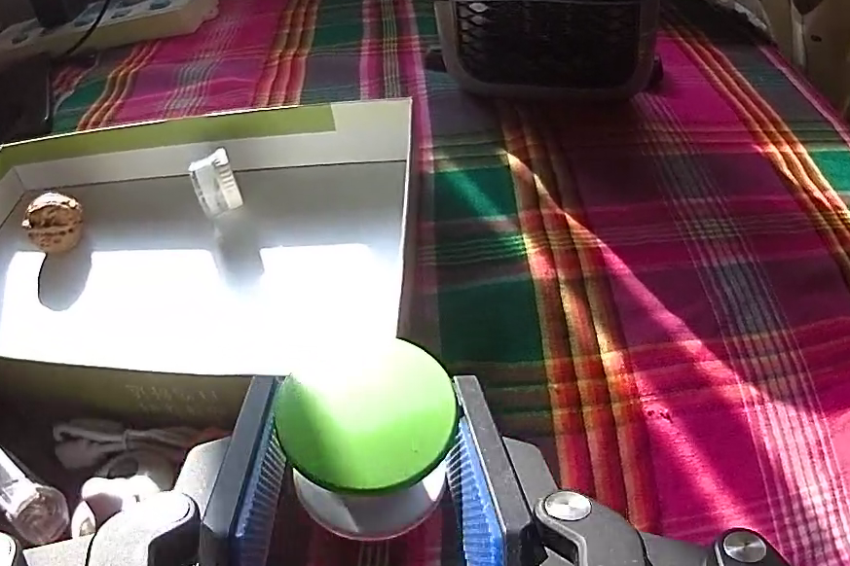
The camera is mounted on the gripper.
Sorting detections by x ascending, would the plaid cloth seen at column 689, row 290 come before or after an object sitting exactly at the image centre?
after

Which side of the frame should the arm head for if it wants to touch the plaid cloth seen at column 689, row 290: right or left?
right

